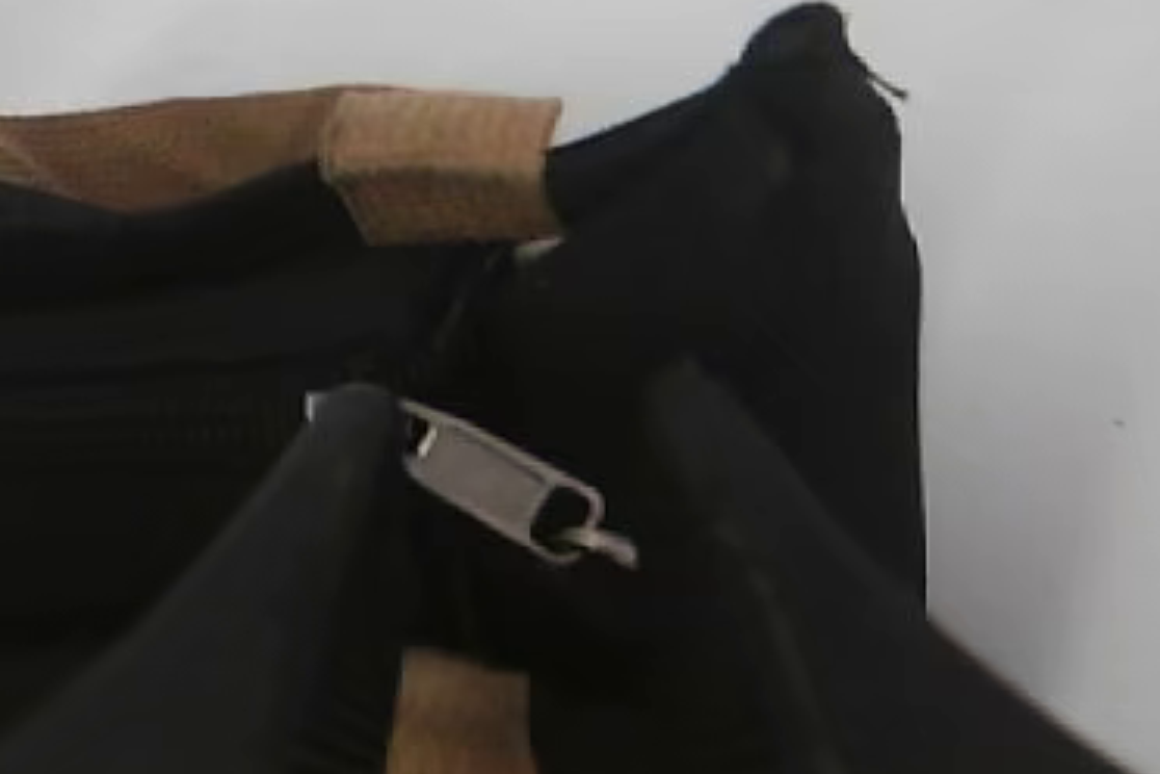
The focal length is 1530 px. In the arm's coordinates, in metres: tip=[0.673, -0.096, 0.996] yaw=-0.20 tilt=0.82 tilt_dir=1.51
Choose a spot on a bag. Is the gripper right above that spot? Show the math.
Bag: at (132, 700)
Spot straight below the gripper: (657, 685)
Offset right in the picture ≈ -0.014 m
Offset up in the picture ≈ -0.016 m
Picture right, in the arm's axes = (cos(yaw), sin(yaw)) = (cos(-0.20), sin(-0.20)) = (0.980, -0.199)
Picture up, in the arm's axes = (-sin(yaw), cos(yaw)) = (0.199, 0.980)
Move = offset right × picture right + offset up × picture up = -0.014 × (0.980, -0.199) + (-0.016) × (0.199, 0.980) = (-0.017, -0.013) m
Goal = tip + move = (0.673, -0.096) + (-0.017, -0.013) = (0.656, -0.109) m
Length of the move = √((-0.017)² + (-0.013)²) = 0.021 m
Lined up (within 0.02 m)? 0.021 ≥ 0.02, so no
